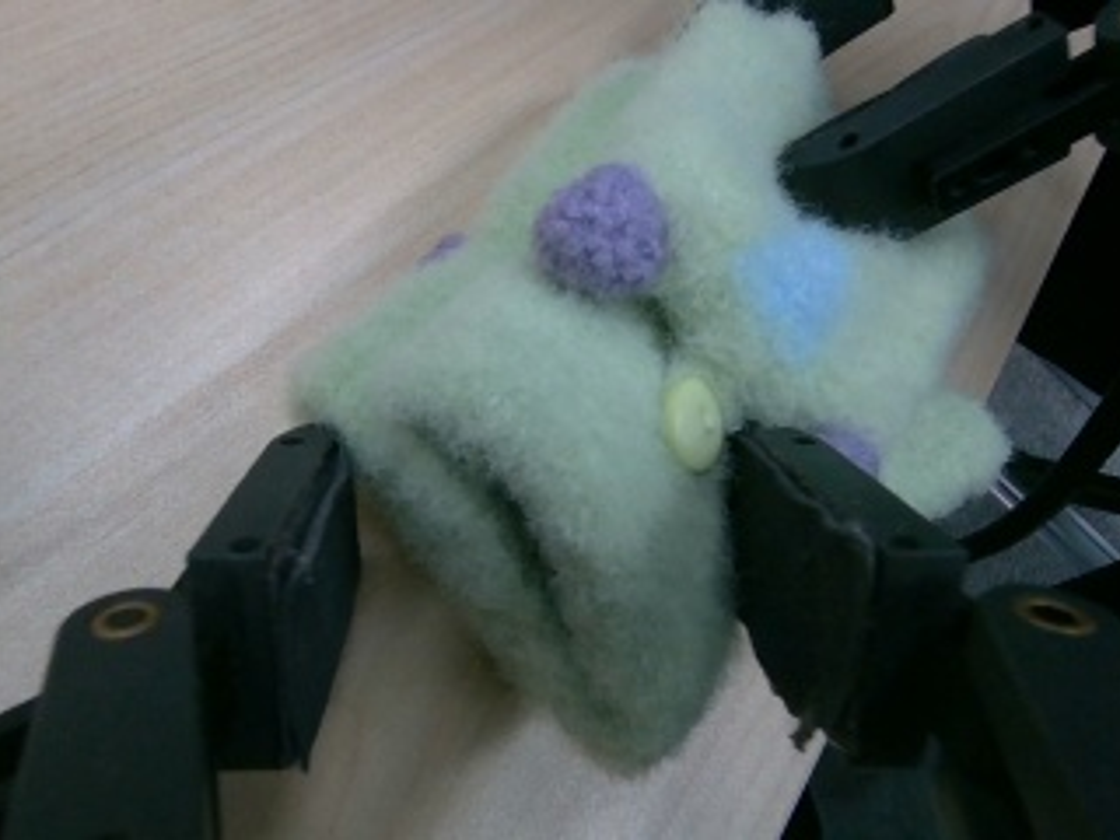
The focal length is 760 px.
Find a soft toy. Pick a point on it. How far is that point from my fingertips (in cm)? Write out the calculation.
Where the fingertips would meet: pixel (548, 470), depth ≈ 11.4 cm
Soft toy: pixel (645, 313), depth ≈ 10.4 cm
Forward = object depth - fingertip depth = 10.4 - 11.4 = -1.0 cm
Right of the fingertips ≈ 1.3 cm
Down from the fingertips ≈ -2.2 cm
Straight-line distance = sqrt(forward^2 + right^2 + down^2) = sqrt((-1.0)^2 + 1.3^2 + (-2.2)^2) = 2.7 cm
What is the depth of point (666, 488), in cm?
8.5
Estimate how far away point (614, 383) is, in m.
0.098
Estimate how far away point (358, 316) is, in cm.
12.3
